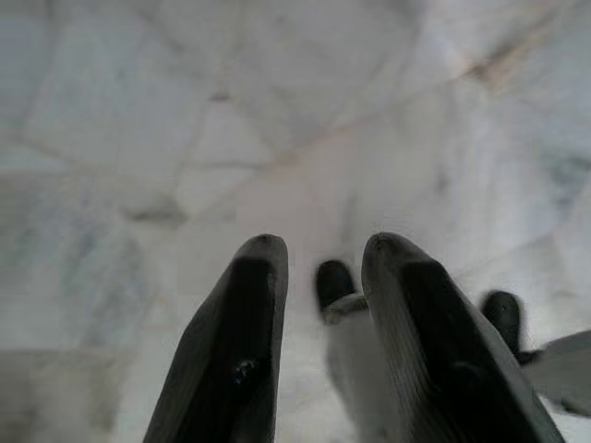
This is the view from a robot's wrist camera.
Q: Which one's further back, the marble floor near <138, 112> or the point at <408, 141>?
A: The marble floor near <138, 112>, it's more distant.
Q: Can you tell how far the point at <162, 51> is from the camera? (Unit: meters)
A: 0.816 m, roughly.
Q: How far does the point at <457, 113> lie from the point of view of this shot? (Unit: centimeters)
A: Roughly 68.5 cm from the viewpoint.
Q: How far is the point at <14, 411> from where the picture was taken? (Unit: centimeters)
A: Roughly 82.1 cm.
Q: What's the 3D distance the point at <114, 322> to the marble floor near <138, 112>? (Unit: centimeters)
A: I'd say 44.3 cm.
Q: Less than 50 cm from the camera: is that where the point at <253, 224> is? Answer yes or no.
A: No.
